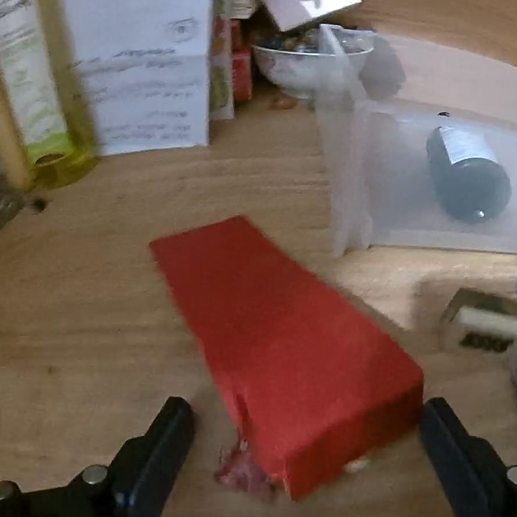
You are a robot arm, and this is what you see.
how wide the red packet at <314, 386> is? I'd put it at 5.6 cm.
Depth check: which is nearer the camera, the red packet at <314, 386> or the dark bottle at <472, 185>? The red packet is closest.
